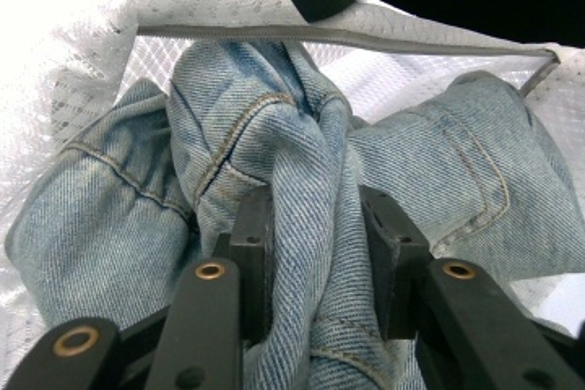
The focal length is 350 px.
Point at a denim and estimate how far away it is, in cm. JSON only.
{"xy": [130, 207], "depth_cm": 10.0}
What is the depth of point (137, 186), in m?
0.10
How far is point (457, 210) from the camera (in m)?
0.10
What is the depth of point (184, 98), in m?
0.10
